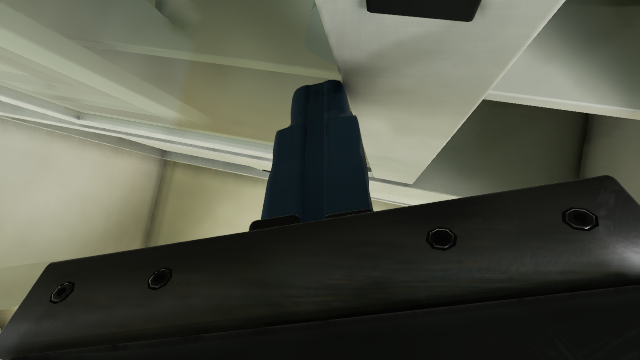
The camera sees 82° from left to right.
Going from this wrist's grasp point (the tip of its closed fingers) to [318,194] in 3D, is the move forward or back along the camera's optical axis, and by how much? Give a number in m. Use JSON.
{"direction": "back", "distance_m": 0.055}

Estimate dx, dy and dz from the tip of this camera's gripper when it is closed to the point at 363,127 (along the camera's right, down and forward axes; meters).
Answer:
(0.022, 0.002, 0.049)

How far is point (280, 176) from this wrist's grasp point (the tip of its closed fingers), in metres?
0.057

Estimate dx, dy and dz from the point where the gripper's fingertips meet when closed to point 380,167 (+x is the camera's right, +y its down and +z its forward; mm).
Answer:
(58, 19, 206)

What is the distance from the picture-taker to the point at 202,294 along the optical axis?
0.062 m

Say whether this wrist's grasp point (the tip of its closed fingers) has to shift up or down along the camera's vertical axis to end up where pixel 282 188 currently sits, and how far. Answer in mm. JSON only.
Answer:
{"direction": "down", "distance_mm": 33}

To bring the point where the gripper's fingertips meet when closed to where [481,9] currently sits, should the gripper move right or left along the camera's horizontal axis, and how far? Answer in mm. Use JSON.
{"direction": "right", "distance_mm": 31}

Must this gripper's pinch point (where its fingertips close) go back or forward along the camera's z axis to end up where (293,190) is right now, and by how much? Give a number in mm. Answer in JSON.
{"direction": "back", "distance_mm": 53}

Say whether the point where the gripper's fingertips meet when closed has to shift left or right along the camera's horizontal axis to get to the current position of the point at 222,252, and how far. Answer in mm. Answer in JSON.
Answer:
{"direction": "left", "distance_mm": 19}

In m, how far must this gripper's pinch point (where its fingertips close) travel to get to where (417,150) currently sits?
0.104

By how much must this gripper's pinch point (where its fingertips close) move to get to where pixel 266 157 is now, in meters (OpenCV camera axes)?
(-0.073, 0.001, 0.343)

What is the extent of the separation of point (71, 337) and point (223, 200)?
1.227m

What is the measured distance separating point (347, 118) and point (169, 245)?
0.220 feet

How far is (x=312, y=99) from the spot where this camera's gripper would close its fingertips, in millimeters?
17

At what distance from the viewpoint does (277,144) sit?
116 millimetres

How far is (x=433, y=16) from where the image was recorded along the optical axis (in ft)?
0.245

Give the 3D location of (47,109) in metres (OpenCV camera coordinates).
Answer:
(-0.337, -0.087, 0.454)

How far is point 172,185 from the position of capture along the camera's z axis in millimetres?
1293

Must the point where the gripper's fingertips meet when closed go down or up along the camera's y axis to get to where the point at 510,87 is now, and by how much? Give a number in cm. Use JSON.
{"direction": "up", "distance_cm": 3.1}

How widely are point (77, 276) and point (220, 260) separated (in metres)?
0.031
